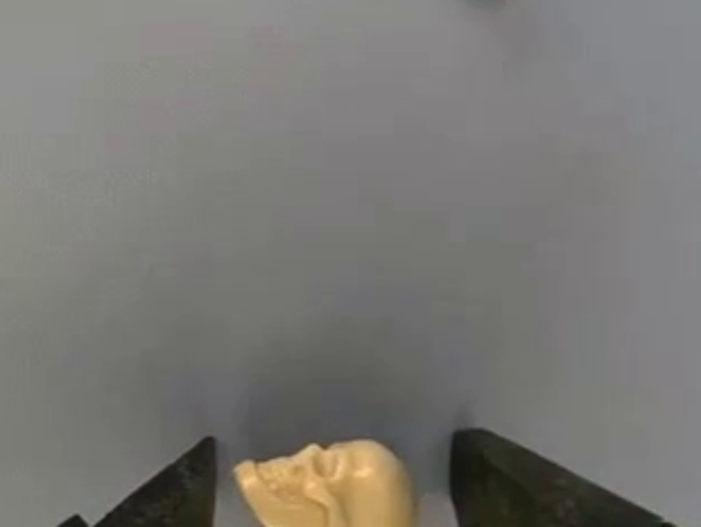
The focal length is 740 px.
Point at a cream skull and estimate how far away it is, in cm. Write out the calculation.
Pixel: (333, 496)
Endpoints: (253, 513), (413, 497)
Apparent size = √((413 - 253)² + (513 - 497)²) = 161 px
Physical size ≈ 2.2 cm
Depth = focal length · physical size / apparent size = 740 · 2.2 / 161 = 10.1 cm
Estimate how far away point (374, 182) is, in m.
0.099
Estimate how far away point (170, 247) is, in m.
0.102
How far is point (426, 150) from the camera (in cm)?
9.8
